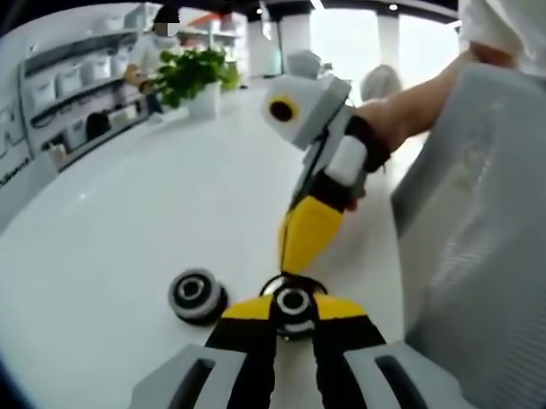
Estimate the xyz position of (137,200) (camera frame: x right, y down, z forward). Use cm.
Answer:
(-21.7, -0.4, 29.1)

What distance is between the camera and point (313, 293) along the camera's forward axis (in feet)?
0.40

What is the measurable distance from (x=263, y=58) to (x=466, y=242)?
5359 mm

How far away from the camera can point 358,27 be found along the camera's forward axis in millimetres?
3277

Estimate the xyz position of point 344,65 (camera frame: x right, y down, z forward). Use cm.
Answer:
(158.6, -317.1, 391.7)

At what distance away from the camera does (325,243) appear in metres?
0.13

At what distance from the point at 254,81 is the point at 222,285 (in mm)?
2141

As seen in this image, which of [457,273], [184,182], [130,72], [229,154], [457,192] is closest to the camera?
[457,273]

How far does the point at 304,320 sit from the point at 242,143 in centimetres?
38.5

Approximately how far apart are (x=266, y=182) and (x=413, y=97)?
0.22 m

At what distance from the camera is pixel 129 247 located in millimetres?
206

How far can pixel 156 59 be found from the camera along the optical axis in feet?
3.52

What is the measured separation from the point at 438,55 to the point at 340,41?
2.35 m

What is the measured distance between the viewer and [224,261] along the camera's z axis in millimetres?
183

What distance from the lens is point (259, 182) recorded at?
28.7 centimetres

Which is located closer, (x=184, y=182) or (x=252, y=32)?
(x=184, y=182)

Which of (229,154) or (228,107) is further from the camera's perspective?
(228,107)

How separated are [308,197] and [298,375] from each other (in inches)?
4.47

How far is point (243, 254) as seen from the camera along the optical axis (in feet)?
0.61

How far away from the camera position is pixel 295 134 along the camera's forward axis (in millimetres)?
196

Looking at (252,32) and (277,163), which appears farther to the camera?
(252,32)

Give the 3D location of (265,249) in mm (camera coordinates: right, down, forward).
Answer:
(-7, 40, 189)

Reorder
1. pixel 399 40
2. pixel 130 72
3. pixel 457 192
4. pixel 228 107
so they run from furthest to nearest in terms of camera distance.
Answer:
pixel 399 40, pixel 130 72, pixel 228 107, pixel 457 192
